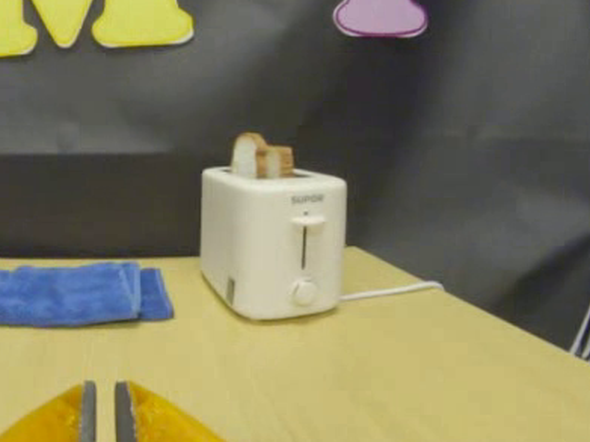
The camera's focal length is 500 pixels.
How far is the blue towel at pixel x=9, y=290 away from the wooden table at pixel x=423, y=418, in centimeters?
47.6 cm
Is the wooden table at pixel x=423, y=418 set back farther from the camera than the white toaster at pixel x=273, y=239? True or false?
false
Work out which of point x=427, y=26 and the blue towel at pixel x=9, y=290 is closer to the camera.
the blue towel at pixel x=9, y=290
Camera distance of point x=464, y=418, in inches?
13.5 in
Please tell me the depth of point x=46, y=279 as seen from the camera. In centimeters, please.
55.1 cm
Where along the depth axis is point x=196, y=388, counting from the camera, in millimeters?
384 mm
